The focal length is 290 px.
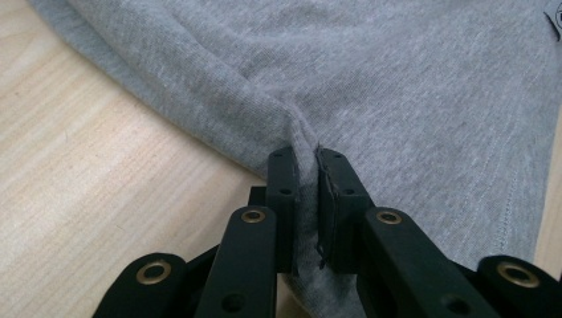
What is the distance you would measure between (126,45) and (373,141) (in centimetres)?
9.9

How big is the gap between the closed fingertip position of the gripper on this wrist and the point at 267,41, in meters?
0.059

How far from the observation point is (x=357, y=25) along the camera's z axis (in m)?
0.140

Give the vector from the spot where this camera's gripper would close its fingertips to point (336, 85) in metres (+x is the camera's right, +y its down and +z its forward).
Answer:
(0.013, -0.038, 0.004)

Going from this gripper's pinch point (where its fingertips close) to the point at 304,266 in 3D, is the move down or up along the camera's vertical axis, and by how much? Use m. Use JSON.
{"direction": "down", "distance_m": 0.025}

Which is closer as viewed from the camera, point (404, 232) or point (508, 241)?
point (404, 232)

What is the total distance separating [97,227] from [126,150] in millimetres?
30

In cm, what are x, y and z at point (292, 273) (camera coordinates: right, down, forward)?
(0.3, 3.4, 8.6)

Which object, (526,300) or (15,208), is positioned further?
(15,208)

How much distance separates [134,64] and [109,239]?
64 mm

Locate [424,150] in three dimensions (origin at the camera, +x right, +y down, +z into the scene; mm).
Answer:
(58, -4, 116)

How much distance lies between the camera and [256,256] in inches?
2.32

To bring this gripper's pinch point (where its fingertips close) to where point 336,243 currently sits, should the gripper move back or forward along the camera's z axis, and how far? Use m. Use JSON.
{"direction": "back", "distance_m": 0.035}

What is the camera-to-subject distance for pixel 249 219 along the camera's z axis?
2.82 inches

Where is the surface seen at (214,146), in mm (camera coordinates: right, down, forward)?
(-23, -4, 100)

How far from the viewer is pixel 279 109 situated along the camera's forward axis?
3.89 inches

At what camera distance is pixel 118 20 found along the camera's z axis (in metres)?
0.103

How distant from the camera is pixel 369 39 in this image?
0.447ft

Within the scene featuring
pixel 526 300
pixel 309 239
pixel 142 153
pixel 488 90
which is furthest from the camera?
pixel 488 90

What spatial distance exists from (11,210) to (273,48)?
0.374 feet

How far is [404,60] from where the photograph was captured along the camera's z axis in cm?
13.7

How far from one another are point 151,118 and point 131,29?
0.032 m

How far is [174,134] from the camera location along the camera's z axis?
0.105m

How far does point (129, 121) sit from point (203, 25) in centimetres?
5.0

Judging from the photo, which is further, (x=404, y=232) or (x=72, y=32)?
(x=72, y=32)

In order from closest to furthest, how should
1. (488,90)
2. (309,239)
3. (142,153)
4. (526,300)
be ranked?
(526,300) → (309,239) → (142,153) → (488,90)

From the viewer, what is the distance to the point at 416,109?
0.417 ft
